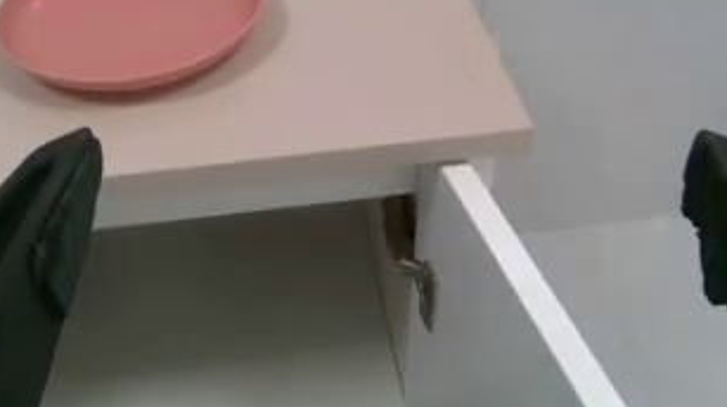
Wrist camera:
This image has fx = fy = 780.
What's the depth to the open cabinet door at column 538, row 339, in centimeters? 36.0cm
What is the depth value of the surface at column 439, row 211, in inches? 17.6in
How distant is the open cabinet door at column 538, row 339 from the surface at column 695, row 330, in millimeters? 945mm
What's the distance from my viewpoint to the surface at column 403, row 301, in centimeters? 61.0cm
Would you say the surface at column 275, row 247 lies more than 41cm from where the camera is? Yes
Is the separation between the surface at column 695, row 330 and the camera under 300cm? Yes
